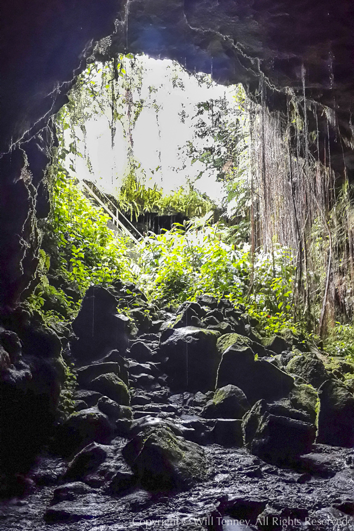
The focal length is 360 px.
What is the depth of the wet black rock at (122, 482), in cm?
304.7
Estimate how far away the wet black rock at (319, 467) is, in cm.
347.3
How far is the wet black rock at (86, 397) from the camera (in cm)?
424.2
